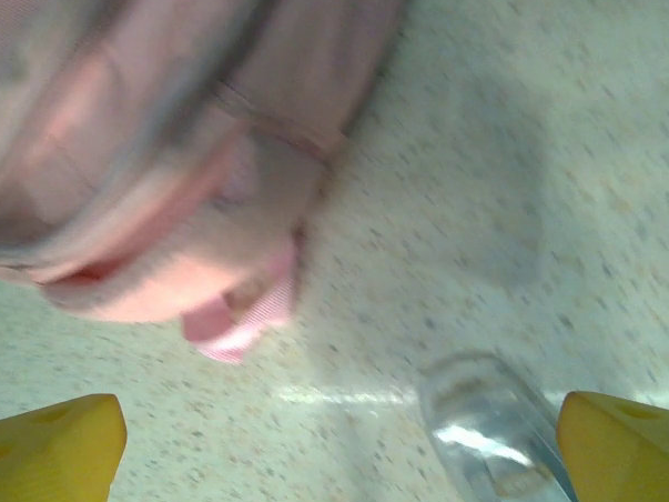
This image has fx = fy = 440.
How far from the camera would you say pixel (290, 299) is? In camera coordinates, pixel (290, 299) has a depth of 20.3 cm.
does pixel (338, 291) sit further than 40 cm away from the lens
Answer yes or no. no
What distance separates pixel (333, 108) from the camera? Pixel (333, 108) lies at roughly 15.9 cm from the camera.
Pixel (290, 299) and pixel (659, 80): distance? Between pixel (290, 299) and pixel (659, 80), the distance is 16.1 cm.
